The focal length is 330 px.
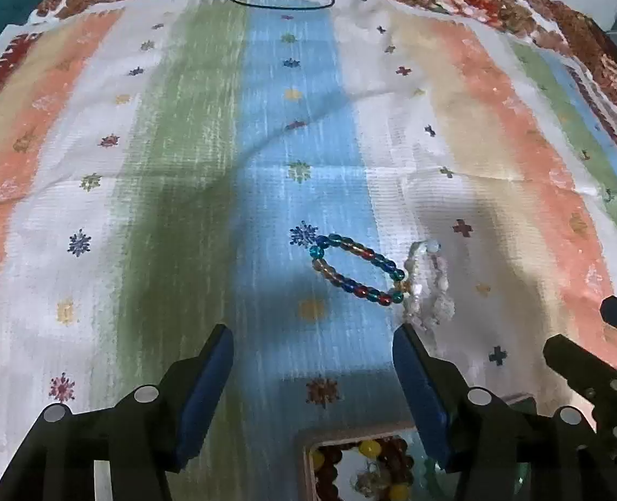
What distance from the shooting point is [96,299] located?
209 mm

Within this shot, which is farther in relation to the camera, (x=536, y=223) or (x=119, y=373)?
(x=536, y=223)

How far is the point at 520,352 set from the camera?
0.749ft

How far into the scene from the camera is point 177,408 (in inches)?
2.87

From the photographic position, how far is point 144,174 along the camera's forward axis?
0.262 meters

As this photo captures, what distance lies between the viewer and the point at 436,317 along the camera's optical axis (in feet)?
0.769

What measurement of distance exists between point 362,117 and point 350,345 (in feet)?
0.724

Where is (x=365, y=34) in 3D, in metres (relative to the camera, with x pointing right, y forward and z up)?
(0.082, 0.401, 0.309)

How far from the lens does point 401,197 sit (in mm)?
280

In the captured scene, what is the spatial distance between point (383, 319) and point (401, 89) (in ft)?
0.887

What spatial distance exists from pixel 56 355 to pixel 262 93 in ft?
1.022

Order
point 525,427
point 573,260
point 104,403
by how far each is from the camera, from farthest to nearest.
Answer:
point 573,260
point 104,403
point 525,427

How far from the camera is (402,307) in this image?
0.239 metres

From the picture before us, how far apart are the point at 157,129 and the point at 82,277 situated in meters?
0.159

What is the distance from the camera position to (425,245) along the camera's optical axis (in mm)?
261

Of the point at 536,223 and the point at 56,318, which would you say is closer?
the point at 56,318

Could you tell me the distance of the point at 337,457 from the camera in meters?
0.184

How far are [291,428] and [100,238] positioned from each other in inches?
7.98

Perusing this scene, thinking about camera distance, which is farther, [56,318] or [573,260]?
[573,260]

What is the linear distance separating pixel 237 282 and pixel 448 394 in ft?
0.589

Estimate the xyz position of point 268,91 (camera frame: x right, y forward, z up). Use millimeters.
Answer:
(-42, 325, 169)

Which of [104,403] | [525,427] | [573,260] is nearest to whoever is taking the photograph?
[525,427]

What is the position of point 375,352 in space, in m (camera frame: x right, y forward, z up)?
(0.047, 0.223, -0.072)
